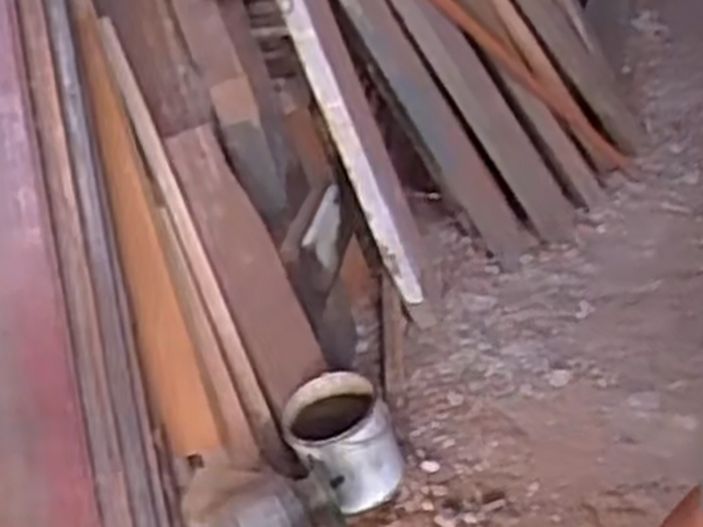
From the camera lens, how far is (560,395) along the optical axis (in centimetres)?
208.1

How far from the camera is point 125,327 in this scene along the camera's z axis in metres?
1.820

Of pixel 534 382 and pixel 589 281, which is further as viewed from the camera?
pixel 589 281

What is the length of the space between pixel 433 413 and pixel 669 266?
705 millimetres

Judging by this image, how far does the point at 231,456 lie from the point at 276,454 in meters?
0.092

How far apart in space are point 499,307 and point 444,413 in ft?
1.173

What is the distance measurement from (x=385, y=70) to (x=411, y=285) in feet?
1.648

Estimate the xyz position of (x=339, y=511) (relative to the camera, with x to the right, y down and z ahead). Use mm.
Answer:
(-20, 434, 1848)

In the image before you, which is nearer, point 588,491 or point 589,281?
point 588,491

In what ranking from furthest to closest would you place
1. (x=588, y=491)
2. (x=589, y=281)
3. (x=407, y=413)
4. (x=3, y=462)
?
(x=589, y=281) → (x=407, y=413) → (x=588, y=491) → (x=3, y=462)

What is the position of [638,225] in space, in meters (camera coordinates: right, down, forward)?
(0.690, -0.090, 2.489)

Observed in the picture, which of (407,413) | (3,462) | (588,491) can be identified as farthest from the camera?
(407,413)

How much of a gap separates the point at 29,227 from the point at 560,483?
3.332 feet

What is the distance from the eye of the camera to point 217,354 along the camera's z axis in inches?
77.01

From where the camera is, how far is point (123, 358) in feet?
5.973

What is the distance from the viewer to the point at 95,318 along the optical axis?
177.6 cm

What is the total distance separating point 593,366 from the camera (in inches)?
83.83

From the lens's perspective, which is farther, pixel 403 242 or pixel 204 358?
pixel 403 242

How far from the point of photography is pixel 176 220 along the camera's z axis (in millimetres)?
1894

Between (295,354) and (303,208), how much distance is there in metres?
0.285

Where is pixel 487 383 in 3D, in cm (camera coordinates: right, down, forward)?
(27.8, 24.4, 213.0)

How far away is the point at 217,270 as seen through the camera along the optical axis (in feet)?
6.448

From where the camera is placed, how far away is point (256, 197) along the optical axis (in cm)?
200.6
